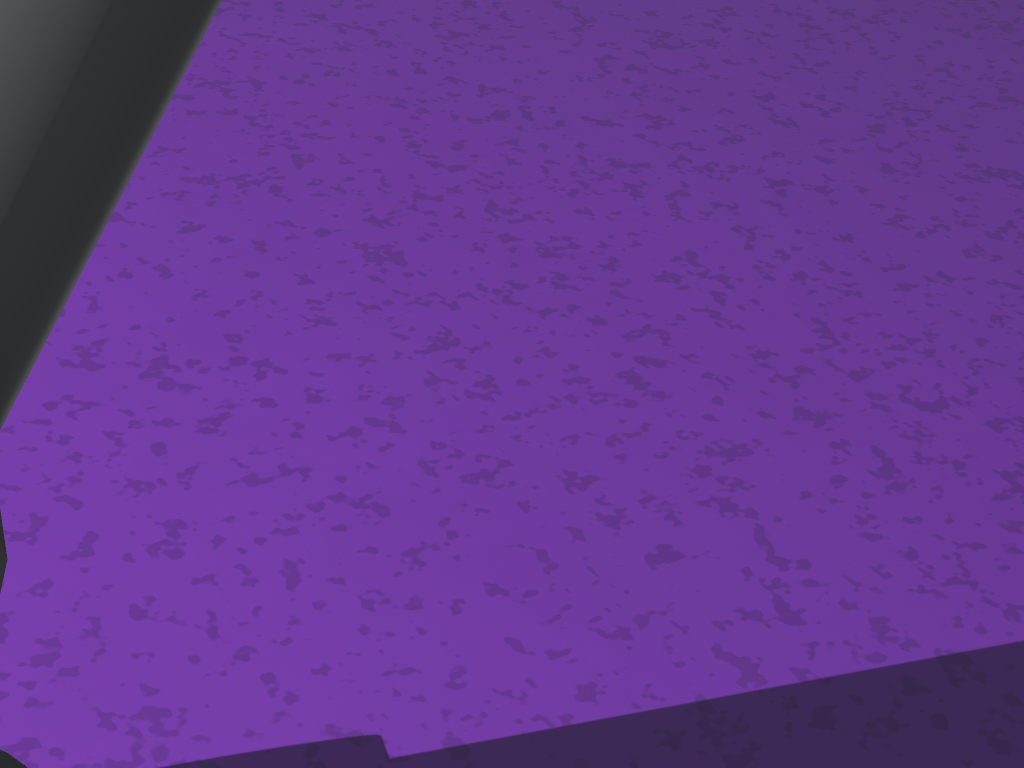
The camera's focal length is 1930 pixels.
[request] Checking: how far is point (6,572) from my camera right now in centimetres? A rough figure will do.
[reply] 64
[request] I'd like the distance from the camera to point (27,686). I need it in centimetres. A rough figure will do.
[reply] 59
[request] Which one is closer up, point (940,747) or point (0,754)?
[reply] point (0,754)
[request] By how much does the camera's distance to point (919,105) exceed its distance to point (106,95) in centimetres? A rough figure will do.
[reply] 67
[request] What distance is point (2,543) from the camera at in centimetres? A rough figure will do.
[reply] 41
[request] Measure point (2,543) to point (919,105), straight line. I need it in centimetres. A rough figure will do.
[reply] 73
